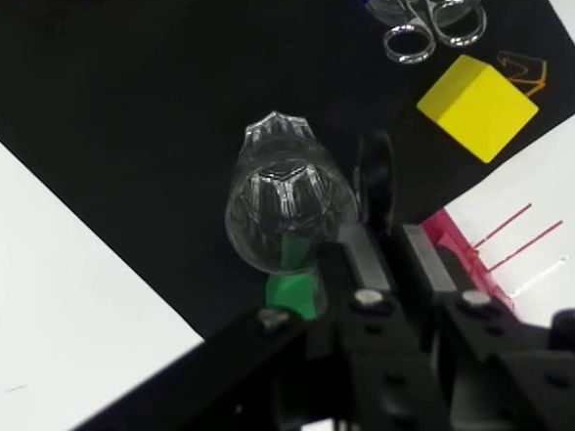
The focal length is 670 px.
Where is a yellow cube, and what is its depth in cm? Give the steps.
Location: (472, 104)
Opposite edges: (443, 75), (512, 138)
Span in the image = √((512 - 443)² + (138 - 75)²) = 93 px
Physical span ≈ 6.4 cm
Depth = focal length × physical span / span in the image = 670 × 6.4 / 93 = 46.1 cm
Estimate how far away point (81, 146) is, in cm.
50.2
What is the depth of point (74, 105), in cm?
48.9
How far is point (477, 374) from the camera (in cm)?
11.1
